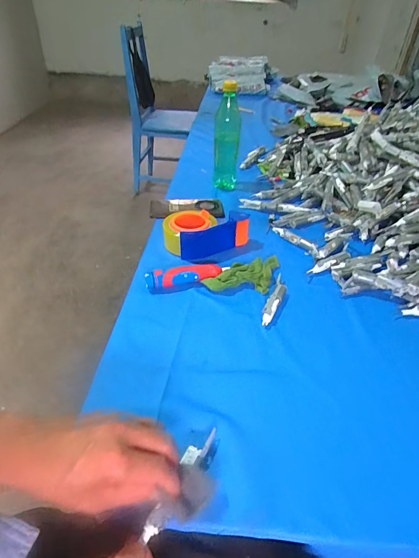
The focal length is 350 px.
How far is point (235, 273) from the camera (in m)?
0.591
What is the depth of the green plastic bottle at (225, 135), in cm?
84.4
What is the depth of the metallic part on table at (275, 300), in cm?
57.1
